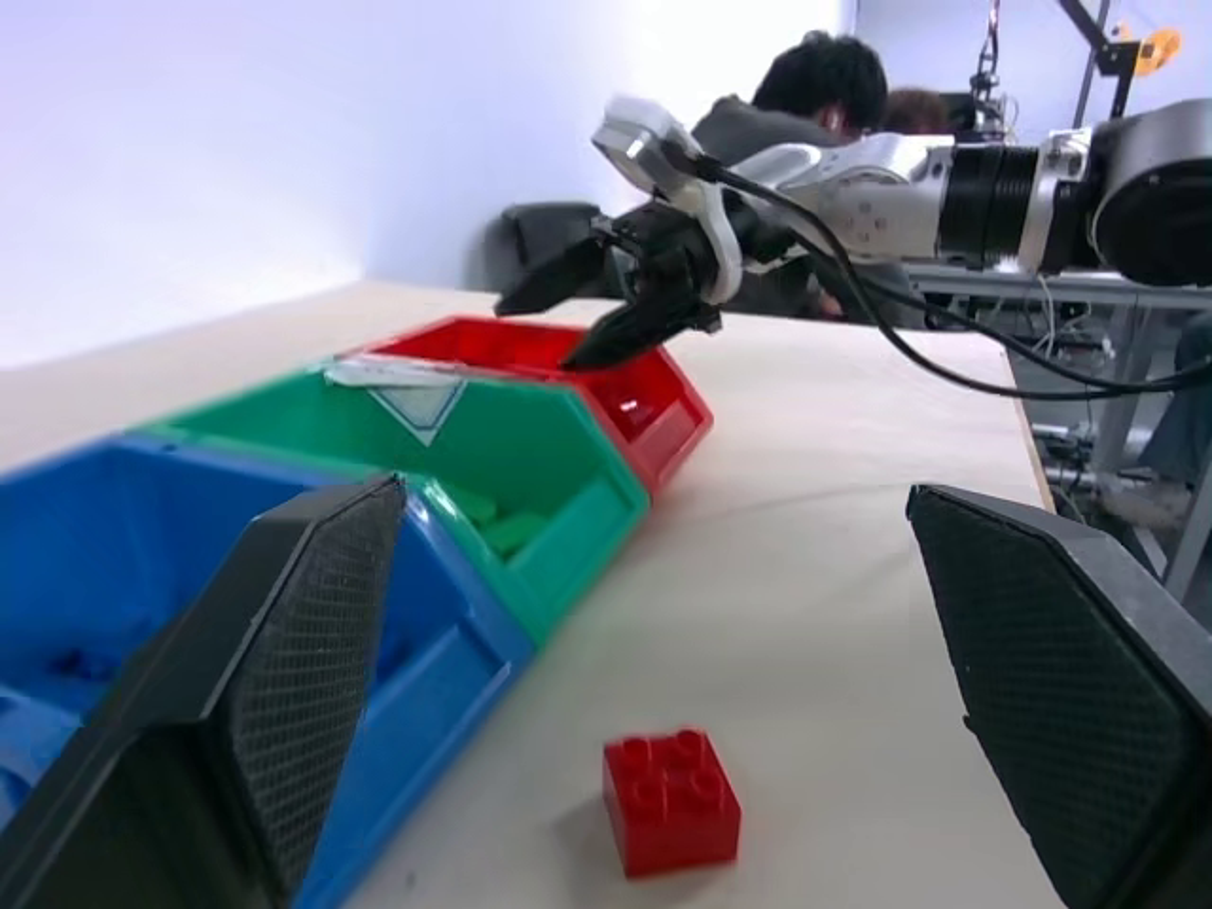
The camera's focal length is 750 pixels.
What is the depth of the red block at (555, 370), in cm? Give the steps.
Actual size ≈ 16.1 cm
Edges: (454, 318), (695, 442)
Size in pixels = sqrt((695 - 454)^2 + (442 - 318)^2) = 271 px
Distance from the camera = focal length * actual size / size in pixels = 750 * 16.1 / 271 = 44.6 cm
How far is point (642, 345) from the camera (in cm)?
40.1
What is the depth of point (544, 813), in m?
0.216
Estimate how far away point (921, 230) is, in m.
0.370
